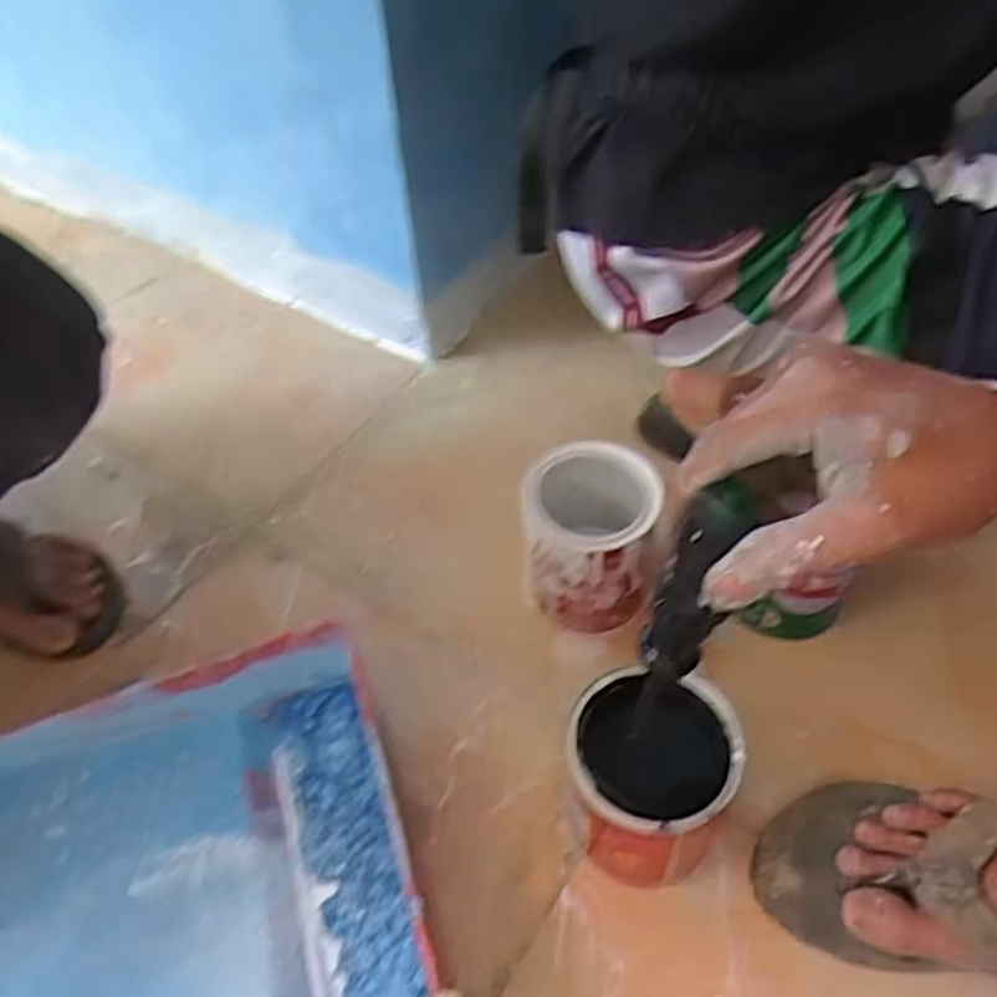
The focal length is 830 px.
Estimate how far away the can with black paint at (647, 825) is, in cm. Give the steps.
Edge pixels: (640, 666), (640, 887)
Real size: about 14.3 cm
Size in pixels = 887 - 666 = 221 px
Depth = focal length * real size / size in pixels = 830 * 14.3 / 221 = 53.7 cm
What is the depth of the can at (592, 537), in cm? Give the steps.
Edge pixels: (592, 440), (592, 633)
Real size: about 15.5 cm
Size in pixels = 633 - 440 = 193 px
Depth = focal length * real size / size in pixels = 830 * 15.5 / 193 = 66.7 cm
